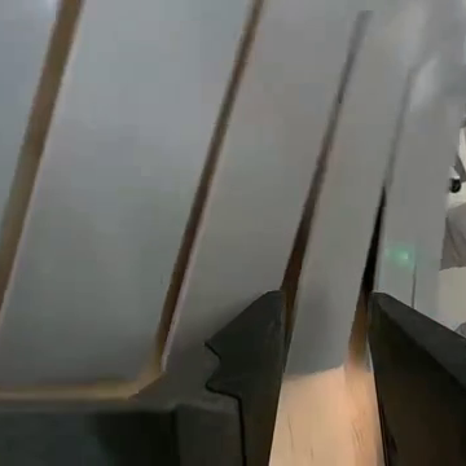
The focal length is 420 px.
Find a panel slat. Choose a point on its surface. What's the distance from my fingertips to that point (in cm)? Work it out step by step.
Where the fingertips would meet: pixel (326, 310), depth ≈ 11.0 cm
Panel slat: pixel (155, 45), depth ≈ 9.6 cm
Forward = object depth - fingertip depth = 9.6 - 11.0 = -1.4 cm
Right of the fingertips ≈ -4.0 cm
Down from the fingertips ≈ -6.3 cm
Total distance = sqrt(forward^2 + right^2 + down^2) = sqrt((-1.4)^2 + (-4.0)^2 + (-6.3)^2) = 7.6 cm
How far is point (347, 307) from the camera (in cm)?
12.9
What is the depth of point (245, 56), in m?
0.112
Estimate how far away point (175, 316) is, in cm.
9.3
